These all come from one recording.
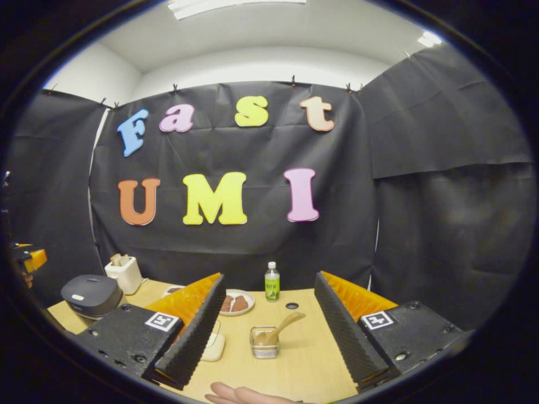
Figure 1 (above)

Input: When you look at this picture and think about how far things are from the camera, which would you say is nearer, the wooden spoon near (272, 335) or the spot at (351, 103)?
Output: wooden spoon near (272, 335)
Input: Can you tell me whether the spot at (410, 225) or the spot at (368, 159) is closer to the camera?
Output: spot at (410, 225)
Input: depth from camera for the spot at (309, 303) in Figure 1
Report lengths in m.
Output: 0.642
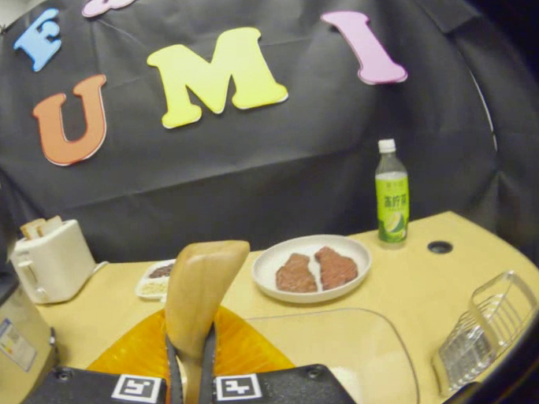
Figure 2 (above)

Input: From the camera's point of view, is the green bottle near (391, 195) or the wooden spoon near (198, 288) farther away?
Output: green bottle
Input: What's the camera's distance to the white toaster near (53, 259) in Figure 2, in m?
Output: 0.358
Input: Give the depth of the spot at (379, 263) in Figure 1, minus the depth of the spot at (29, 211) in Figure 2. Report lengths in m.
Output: 0.262
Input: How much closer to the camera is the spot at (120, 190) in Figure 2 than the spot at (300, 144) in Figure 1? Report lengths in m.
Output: 0.313
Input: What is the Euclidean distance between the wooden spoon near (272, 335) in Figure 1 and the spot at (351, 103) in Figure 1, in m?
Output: 1.411
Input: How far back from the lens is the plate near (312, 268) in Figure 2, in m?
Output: 0.434
